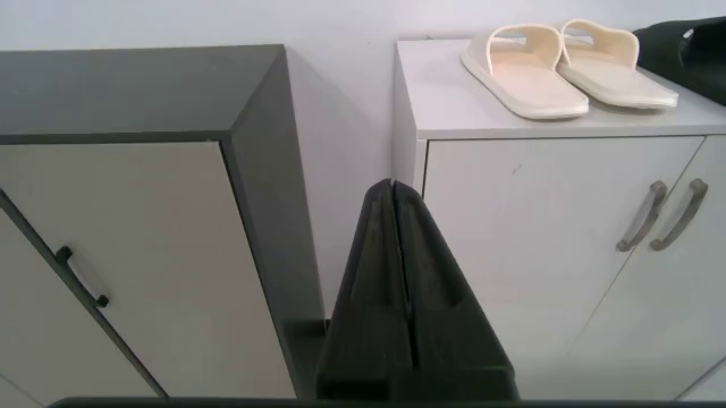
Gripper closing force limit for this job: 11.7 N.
**Question:** How much distance separates the camera from the cabinet at (545, 237) (meters)?
**Answer:** 0.380

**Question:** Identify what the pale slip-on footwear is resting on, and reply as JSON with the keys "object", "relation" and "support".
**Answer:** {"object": "pale slip-on footwear", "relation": "on", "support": "white cabinet on the right"}

**Question:** What distance separates point (83, 188) from the camera (meters)?
**Answer:** 0.343

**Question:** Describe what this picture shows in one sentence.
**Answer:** A dark gripper points between two cabinets against a white wall, with a pair of cream slides and a black item on top of the right one.

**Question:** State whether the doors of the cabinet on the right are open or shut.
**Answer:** The doors of the right cabinet are shut.

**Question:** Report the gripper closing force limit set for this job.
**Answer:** The gripper closing force limit is 11.7 N.

